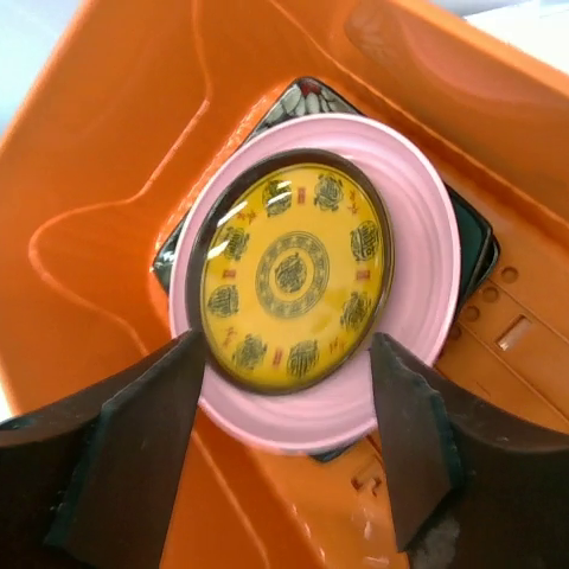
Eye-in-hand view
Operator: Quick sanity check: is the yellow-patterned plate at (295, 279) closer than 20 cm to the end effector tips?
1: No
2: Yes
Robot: 2
